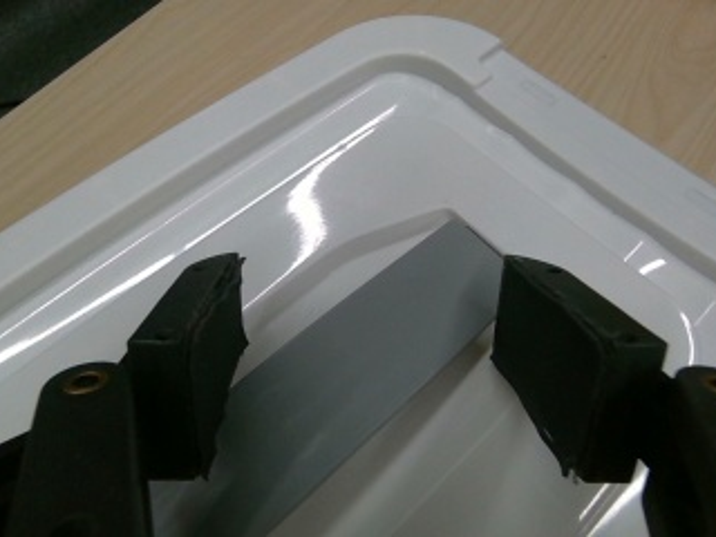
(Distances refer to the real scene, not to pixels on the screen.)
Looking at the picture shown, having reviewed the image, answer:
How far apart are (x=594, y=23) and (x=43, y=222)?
38.5 cm

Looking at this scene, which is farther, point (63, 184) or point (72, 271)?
point (63, 184)

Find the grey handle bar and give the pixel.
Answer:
(359, 361)

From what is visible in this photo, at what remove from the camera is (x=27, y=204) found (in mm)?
281

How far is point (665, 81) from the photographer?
0.334 meters

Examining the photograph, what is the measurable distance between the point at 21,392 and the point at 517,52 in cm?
36.5

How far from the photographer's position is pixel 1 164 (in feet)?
0.969

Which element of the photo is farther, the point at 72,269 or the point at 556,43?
the point at 556,43

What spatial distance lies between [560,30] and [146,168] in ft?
0.991

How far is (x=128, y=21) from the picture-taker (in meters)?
1.318

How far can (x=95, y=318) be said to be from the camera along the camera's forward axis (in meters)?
0.233

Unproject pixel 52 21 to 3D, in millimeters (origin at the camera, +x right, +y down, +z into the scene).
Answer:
(-869, -704, 1320)

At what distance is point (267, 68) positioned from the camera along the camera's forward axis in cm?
33.6

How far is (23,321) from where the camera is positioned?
0.757 ft

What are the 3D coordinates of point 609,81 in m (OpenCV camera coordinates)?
(0.167, -0.125, 0.333)

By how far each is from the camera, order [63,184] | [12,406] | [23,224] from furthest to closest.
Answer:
[63,184] > [23,224] > [12,406]

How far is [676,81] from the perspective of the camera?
33.4 centimetres

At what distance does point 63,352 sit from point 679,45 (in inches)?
17.04
